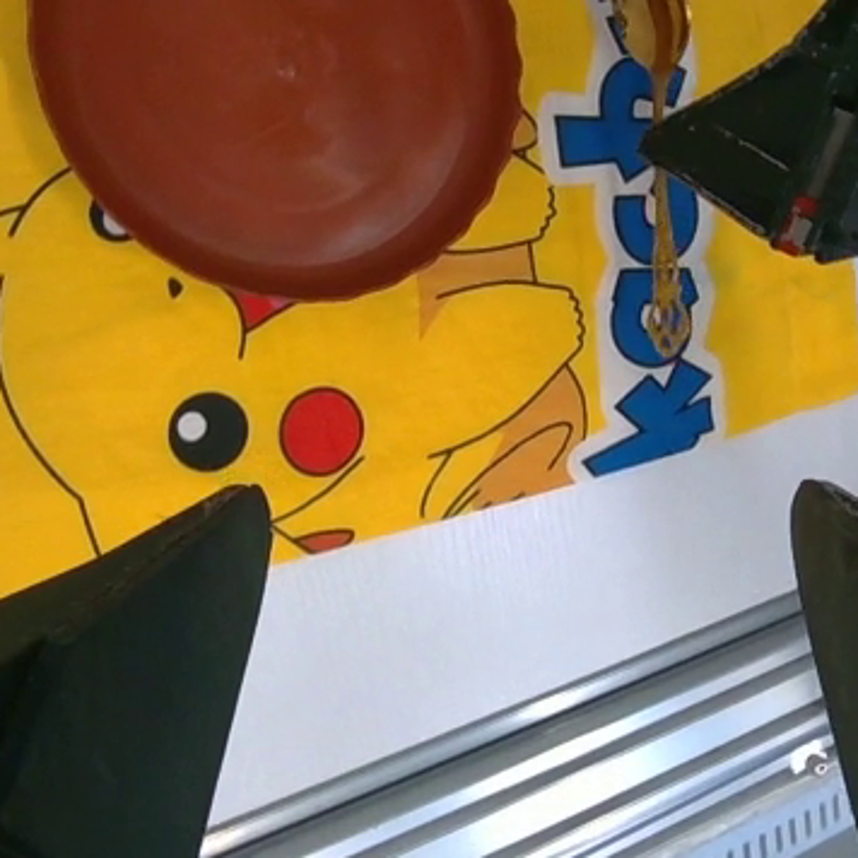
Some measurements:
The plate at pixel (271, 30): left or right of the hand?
left

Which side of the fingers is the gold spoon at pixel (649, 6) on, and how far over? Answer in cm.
right by 5.1

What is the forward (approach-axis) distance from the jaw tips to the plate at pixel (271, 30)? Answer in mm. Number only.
238

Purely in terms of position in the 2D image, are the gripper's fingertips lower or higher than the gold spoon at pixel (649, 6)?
Lower.

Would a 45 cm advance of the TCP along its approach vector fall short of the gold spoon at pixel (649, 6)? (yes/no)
No.

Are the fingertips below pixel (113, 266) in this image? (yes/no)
Yes.

